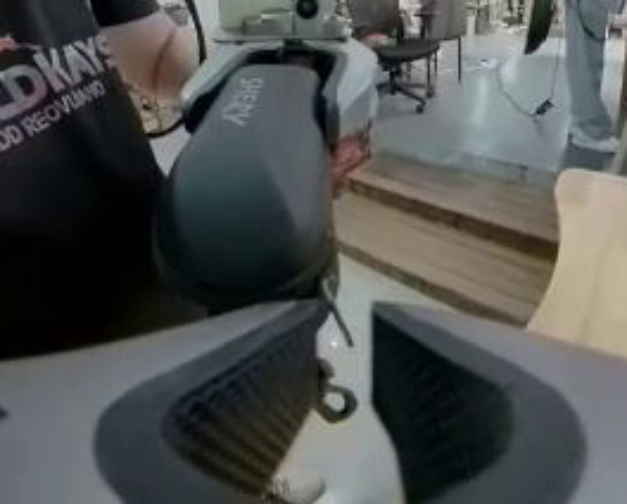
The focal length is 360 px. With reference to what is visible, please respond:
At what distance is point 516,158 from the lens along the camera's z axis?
1563 mm

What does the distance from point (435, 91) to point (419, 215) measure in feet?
4.354

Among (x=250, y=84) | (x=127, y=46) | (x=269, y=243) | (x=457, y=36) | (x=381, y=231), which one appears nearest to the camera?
(x=269, y=243)

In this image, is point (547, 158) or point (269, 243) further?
point (547, 158)

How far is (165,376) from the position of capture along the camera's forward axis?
0.250 feet

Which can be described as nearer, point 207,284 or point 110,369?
point 110,369

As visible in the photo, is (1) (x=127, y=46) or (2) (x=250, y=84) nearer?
(2) (x=250, y=84)

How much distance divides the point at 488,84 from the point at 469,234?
1.578m

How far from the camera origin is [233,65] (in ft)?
0.646

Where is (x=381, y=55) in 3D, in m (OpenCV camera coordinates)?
(0.408, -1.154, 1.895)

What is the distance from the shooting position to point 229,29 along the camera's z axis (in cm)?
23.3

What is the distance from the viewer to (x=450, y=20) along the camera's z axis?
2.004 m

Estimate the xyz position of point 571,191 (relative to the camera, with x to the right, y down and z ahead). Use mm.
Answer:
(511, -88, 616)

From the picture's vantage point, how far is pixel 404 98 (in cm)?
233.4

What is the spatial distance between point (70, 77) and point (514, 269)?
140.0 cm

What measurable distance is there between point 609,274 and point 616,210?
175mm

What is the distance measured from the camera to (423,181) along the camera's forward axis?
5.300 ft

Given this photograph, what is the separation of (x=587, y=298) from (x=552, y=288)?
53 mm

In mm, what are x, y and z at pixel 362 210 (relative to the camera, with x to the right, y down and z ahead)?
(229, -190, 1693)

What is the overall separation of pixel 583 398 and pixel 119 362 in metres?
0.095

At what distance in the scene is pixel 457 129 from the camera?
6.135ft

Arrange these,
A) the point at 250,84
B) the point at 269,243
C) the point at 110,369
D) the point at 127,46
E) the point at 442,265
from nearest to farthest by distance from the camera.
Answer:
the point at 110,369 → the point at 269,243 → the point at 250,84 → the point at 127,46 → the point at 442,265

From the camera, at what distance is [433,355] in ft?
0.303
